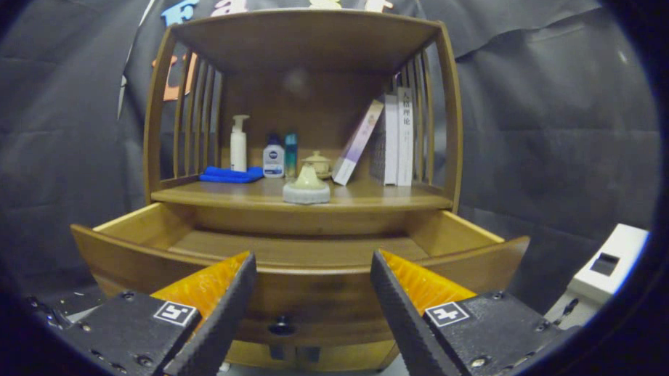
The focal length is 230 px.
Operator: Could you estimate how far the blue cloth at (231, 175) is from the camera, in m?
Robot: 0.527 meters
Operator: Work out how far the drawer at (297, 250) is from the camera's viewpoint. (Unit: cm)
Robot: 43.2 centimeters
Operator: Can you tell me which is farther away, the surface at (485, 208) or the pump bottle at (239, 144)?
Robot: The surface at (485, 208)
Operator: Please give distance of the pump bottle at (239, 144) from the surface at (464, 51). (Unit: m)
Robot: 1.081 meters
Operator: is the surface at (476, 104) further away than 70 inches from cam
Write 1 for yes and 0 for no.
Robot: 0
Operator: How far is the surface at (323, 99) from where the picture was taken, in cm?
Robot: 64.4 centimeters
